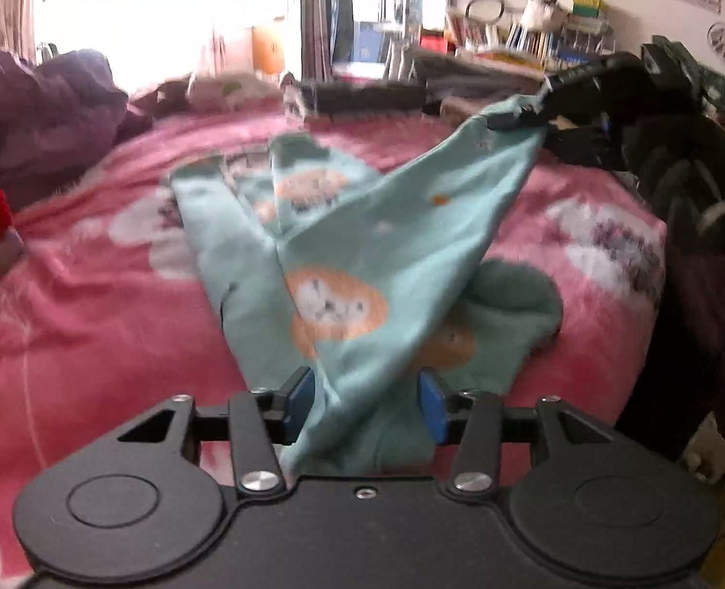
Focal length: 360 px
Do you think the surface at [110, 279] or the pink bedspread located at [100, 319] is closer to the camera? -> The pink bedspread located at [100, 319] sits closer.
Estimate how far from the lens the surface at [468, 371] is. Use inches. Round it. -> Somewhere near 7 inches.
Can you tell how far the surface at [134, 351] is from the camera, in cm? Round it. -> The camera is 18 centimeters from the surface at [134, 351].
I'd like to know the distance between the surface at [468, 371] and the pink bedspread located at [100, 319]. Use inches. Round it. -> About 9 inches.
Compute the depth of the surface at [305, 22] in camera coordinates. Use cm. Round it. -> 181 centimeters.
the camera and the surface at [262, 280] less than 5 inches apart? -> No.
